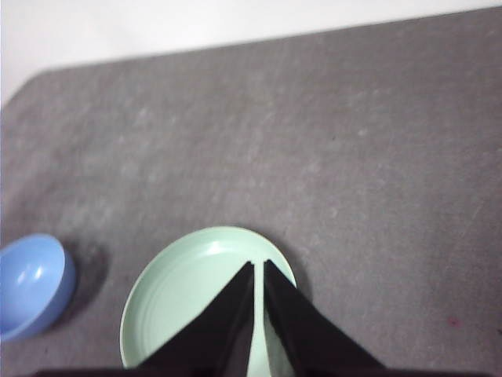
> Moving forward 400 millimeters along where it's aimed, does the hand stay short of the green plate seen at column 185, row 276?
No.
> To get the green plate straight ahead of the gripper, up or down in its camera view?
down
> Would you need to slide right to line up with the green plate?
No.
